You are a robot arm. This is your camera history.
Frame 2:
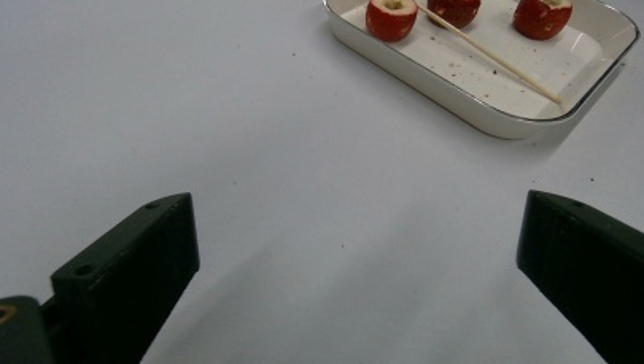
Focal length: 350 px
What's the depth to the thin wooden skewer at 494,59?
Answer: 200 millimetres
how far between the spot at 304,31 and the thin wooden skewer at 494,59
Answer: 114 millimetres
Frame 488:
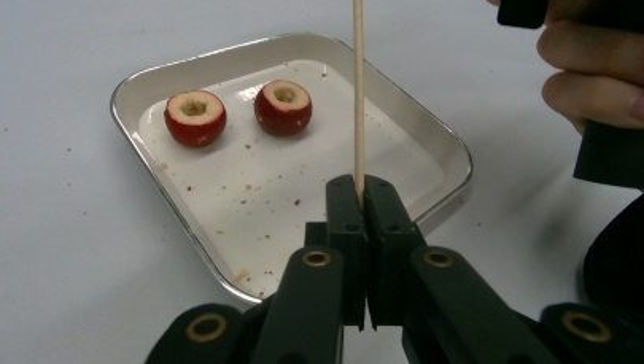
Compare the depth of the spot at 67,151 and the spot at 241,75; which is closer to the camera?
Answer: the spot at 67,151
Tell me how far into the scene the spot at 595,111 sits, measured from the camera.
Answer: 116 millimetres
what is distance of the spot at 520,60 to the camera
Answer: 312 millimetres
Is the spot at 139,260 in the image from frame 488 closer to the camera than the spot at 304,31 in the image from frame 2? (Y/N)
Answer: Y
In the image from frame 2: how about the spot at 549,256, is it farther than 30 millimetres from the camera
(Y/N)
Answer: Y
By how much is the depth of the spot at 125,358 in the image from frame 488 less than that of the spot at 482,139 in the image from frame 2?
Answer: 48 millimetres
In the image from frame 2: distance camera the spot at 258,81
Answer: 180 millimetres
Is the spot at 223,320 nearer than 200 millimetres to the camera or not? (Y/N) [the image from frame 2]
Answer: Y
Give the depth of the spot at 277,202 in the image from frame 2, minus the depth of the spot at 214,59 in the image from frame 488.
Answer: -65 millimetres
